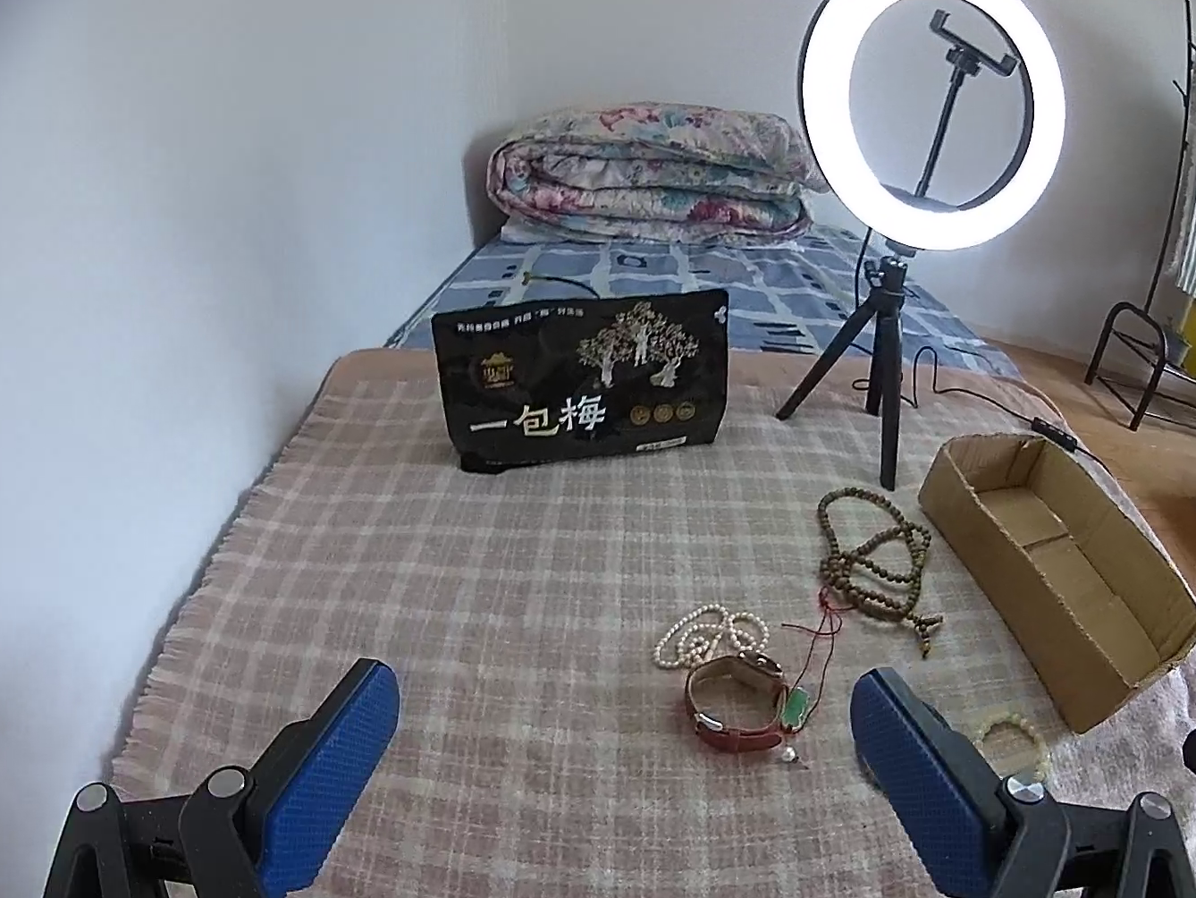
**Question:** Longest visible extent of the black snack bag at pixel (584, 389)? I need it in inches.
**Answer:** 9.3 in

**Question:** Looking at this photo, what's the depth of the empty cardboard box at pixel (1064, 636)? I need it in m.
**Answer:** 0.264 m

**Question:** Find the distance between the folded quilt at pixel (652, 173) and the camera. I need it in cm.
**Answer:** 101.0 cm

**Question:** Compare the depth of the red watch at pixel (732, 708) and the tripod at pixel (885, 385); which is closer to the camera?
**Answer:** the red watch

